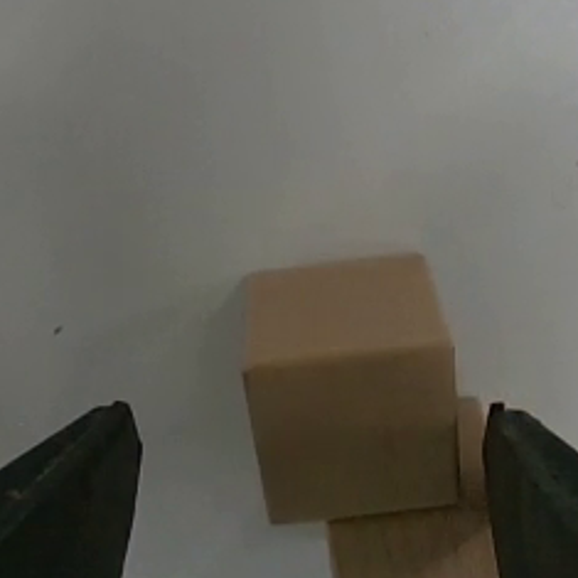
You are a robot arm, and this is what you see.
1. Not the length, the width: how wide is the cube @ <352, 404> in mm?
approximately 29 millimeters
